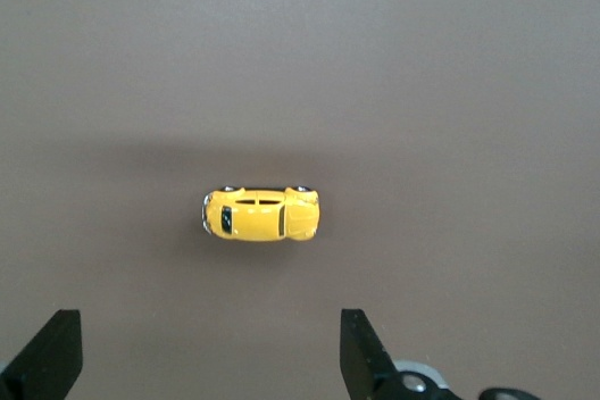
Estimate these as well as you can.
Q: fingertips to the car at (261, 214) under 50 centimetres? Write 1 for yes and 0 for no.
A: 1
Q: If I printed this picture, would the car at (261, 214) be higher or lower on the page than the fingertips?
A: higher
